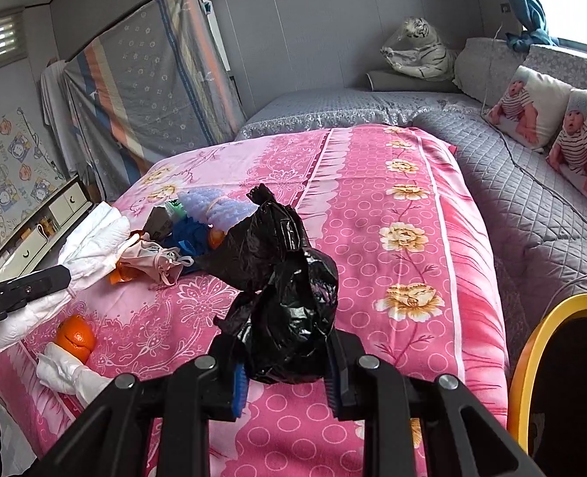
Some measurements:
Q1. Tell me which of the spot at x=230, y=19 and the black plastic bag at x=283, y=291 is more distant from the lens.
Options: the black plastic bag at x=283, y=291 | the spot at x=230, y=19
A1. the spot at x=230, y=19

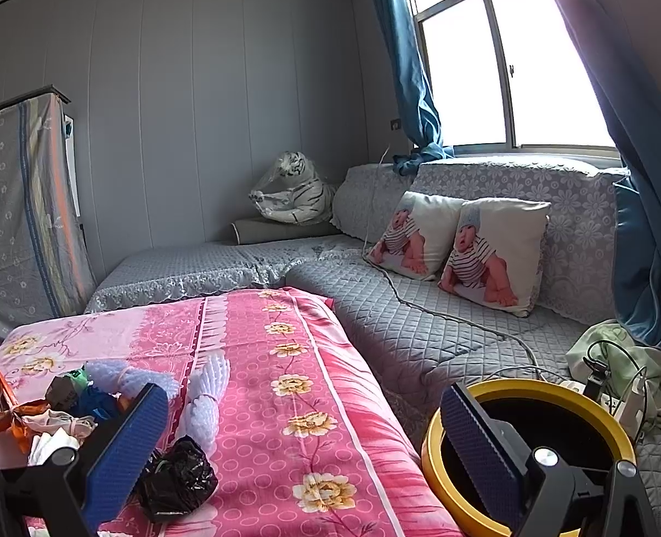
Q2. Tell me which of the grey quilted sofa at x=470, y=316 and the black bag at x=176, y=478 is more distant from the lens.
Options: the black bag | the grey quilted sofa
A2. the grey quilted sofa

